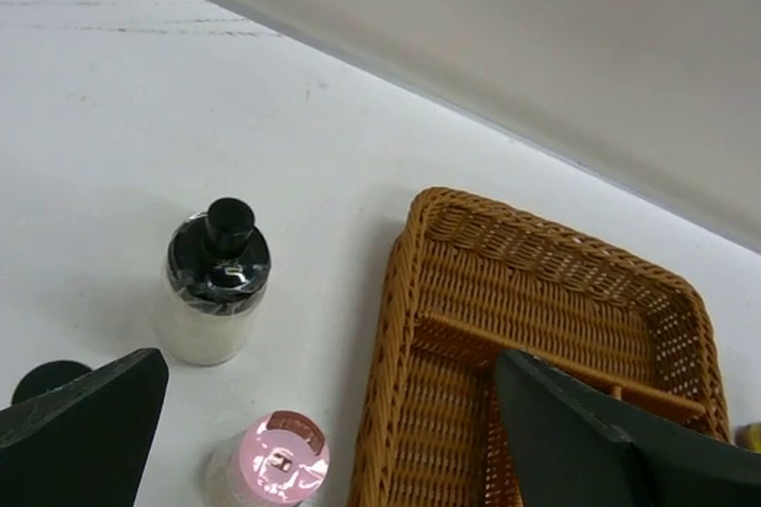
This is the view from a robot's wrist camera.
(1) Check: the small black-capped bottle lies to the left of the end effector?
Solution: Yep.
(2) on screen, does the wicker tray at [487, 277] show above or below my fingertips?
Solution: Above.
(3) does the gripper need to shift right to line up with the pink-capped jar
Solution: Nope.
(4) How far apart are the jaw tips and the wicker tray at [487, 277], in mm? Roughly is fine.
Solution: About 378 millimeters.
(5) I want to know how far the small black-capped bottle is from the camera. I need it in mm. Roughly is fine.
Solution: About 307 millimeters.
